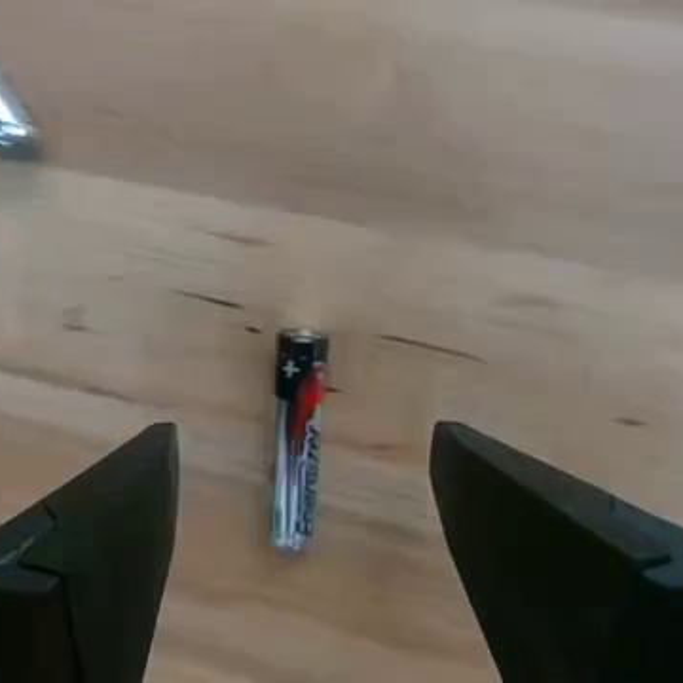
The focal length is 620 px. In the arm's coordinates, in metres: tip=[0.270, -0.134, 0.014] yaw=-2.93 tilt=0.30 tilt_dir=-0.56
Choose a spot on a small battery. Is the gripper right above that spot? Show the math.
Small battery: at (302, 369)
Spot straight below the gripper: (333, 407)
Error right in the image ≈ -0.006 m
Error up in the image ≈ 0.010 m
Image right, in the arm's axes = (cos(yaw), sin(yaw)) = (cos(-2.93), sin(-2.93)) = (-0.978, -0.210)
Image up, in the arm's axes = (-sin(yaw), cos(yaw)) = (0.210, -0.978)
Move = error right × image right + error up × image up = -0.006 × (-0.978, -0.210) + 0.010 × (0.210, -0.978) = (0.008, -0.009) m
Target = tip + move = (0.270, -0.134) + (0.008, -0.009) = (0.278, -0.143) m
Length of the move = √(0.008² + (-0.009)²) = 0.012 m
Lined up (within 0.02 m)? 0.012 < 0.02, so yes
